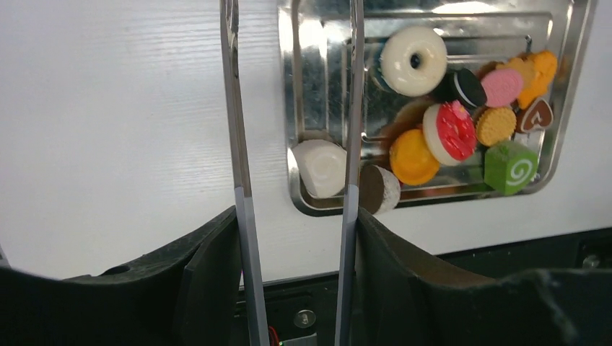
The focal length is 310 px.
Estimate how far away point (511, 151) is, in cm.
35.7
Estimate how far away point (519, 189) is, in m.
0.379
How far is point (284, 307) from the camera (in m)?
0.414
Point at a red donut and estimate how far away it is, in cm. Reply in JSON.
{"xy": [449, 130], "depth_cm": 31.6}
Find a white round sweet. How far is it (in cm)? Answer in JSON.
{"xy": [417, 42], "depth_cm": 30.6}
